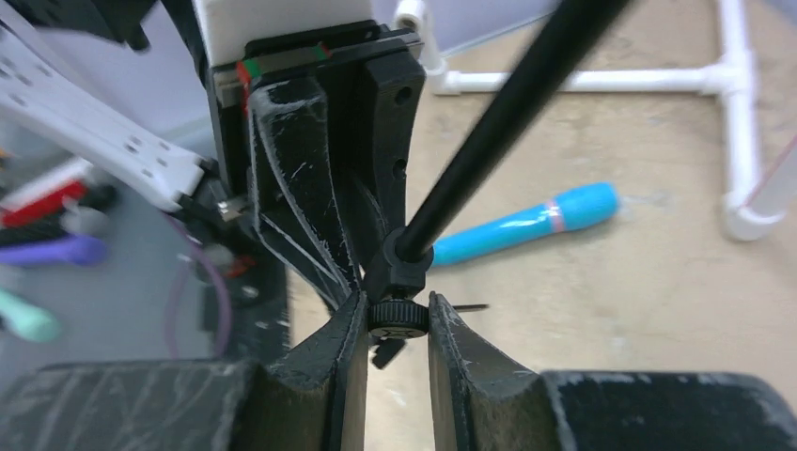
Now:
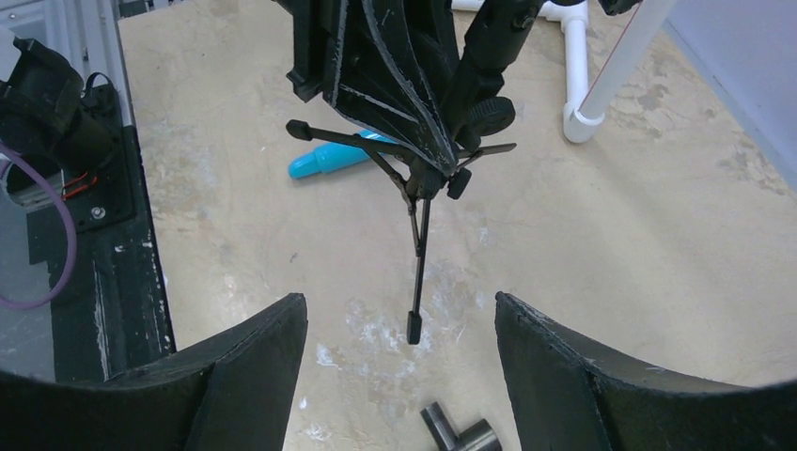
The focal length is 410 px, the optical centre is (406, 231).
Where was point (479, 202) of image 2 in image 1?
[612, 306]
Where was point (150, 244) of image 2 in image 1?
[286, 323]
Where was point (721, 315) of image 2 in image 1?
out of view
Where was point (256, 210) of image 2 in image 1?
hidden
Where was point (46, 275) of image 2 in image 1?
[207, 342]
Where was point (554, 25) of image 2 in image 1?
[708, 100]
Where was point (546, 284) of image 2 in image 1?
hidden
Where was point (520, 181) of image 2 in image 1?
[665, 285]
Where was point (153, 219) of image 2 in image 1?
[290, 301]
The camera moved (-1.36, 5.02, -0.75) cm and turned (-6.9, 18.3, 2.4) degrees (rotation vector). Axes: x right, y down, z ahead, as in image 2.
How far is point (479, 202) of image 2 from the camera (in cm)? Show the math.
In image 1: (612, 306)
Lens distortion: small
With the camera's turn undone = (612, 306) rotated by (6.9, -18.3, -2.4) degrees = (466, 246)
Parallax in y = 246 − 202 = 44 px
Pixels from centre = 246 − 231 = 15 px
Depth = (focal length × move down − pixels from centre × move ahead) / parallax = (410 × 5.02 − 15 × (-0.75)) / 44 = (2058.2 − (-11.25)) / 44 = 2069.45 / 44 = 47.0 cm
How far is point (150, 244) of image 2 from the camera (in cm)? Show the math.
In image 1: (286, 323)
Lens distortion: small
With the camera's turn undone = (286, 323) rotated by (6.9, -18.3, -2.4) degrees = (132, 291)
Parallax in y = 291 − 244 = 47 px
Pixels from centre = 291 − 231 = 60 px
Depth = (focal length × move down − pixels from centre × move ahead) / parallax = (410 × 5.02 − 60 × (-0.75)) / 47 = (2058.2 − (-45)) / 47 = 2103.2 / 47 = 44.7 cm
